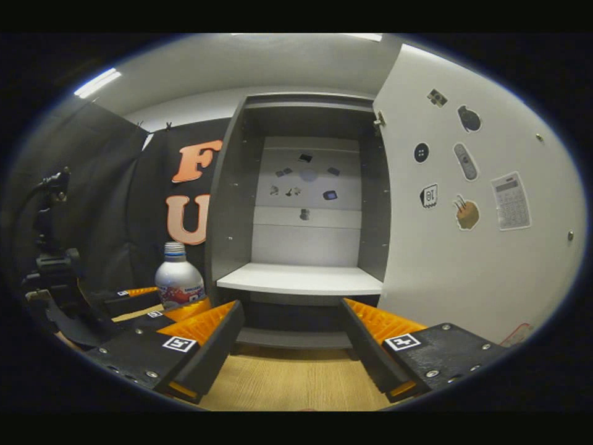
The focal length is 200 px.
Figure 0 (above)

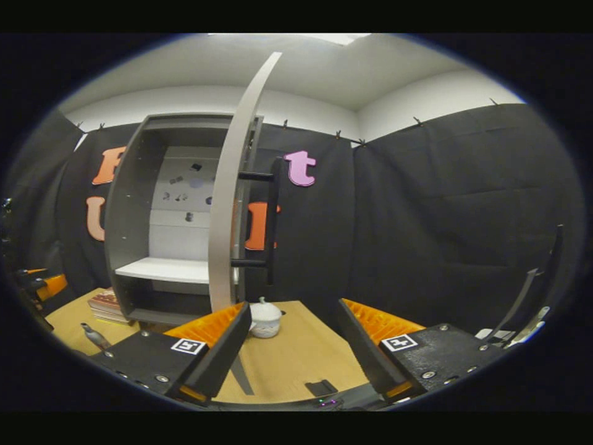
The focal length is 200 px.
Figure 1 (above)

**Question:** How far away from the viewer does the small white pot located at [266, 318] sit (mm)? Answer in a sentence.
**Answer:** The small white pot located at [266, 318] sits about 569 millimetres away.

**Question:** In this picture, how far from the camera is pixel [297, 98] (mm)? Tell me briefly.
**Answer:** 1871 millimetres or so.

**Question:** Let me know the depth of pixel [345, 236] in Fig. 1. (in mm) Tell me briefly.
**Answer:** 1149 millimetres or so.

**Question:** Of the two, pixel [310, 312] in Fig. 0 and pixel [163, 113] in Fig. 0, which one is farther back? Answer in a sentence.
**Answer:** Pixel [163, 113] in Fig. 0 is more distant.

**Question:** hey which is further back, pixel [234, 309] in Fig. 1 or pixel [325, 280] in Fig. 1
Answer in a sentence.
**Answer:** That would be pixel [325, 280] in Fig. 1.

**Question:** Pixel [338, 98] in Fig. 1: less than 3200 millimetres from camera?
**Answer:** yep

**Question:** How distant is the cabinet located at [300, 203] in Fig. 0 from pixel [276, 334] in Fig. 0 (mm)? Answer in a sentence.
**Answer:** It's about 469 millimetres.

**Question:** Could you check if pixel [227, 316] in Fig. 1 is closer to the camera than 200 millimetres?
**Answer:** yep

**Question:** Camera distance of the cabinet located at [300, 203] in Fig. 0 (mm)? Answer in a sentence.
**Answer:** That's 663 millimetres.

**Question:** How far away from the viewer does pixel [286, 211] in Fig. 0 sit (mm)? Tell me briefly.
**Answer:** Somewhere near 660 millimetres.

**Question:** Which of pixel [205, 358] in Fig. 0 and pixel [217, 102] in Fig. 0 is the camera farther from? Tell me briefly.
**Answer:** pixel [217, 102] in Fig. 0

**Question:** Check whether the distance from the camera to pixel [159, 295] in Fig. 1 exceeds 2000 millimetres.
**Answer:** nope

